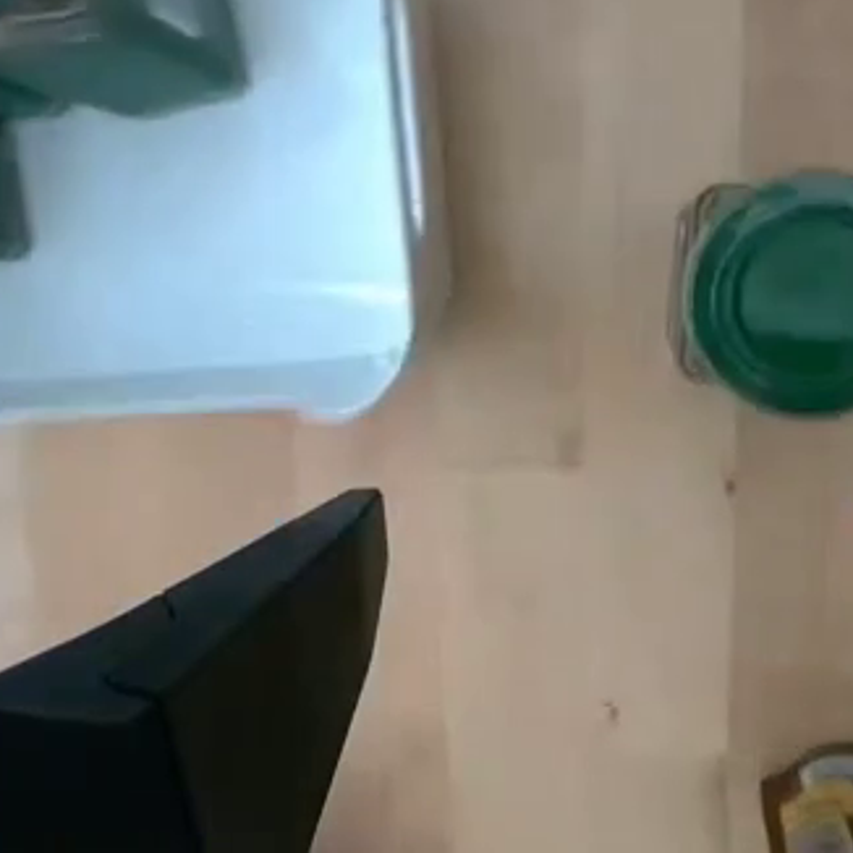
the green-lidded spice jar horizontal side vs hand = right
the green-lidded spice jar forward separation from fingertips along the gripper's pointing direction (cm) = 5.1
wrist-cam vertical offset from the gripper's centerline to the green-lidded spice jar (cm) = up: 2.1
